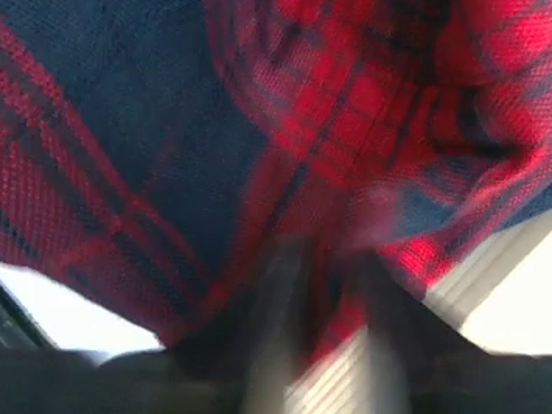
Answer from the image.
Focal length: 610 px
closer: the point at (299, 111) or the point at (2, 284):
point at (299, 111)
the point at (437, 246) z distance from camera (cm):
13.7
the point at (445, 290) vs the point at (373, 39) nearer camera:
point at (373, 39)
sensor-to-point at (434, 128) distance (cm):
13.3
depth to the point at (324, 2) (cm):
13.5
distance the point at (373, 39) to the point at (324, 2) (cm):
1.4
